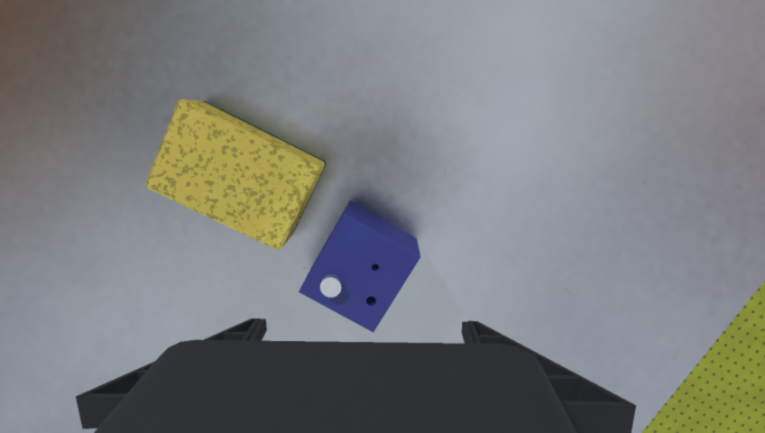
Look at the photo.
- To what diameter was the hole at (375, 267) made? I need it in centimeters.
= 0.5
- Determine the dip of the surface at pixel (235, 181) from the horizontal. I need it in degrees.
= 0
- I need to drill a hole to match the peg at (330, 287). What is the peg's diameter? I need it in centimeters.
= 1.4
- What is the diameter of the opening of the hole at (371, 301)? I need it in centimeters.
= 0.7
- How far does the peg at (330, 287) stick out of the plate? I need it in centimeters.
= 0.6
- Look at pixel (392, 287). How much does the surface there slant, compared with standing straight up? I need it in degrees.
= 90
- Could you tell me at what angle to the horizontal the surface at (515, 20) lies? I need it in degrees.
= 0
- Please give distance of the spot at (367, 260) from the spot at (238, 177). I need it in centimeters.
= 9.9
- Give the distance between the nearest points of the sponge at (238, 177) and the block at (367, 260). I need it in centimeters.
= 2.4
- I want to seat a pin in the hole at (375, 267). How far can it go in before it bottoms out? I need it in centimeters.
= 0.7
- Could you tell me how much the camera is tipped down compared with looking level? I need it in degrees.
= 78
